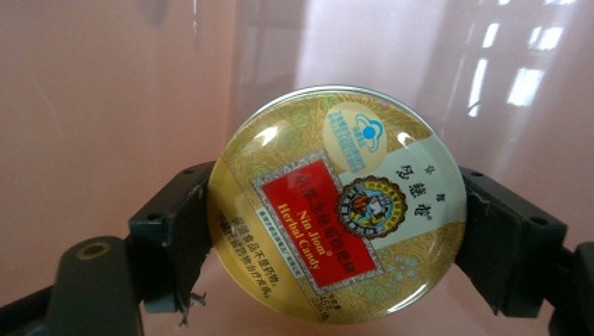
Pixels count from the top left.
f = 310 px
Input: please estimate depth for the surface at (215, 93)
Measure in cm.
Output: approx. 15.5 cm
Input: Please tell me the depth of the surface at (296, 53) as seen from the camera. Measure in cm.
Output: approx. 14.3 cm
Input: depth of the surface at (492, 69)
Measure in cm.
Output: approx. 13.4 cm
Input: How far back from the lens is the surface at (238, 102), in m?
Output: approx. 0.156 m
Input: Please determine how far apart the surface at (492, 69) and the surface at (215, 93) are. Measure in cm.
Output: approx. 13.0 cm
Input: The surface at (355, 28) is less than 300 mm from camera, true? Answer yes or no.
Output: yes
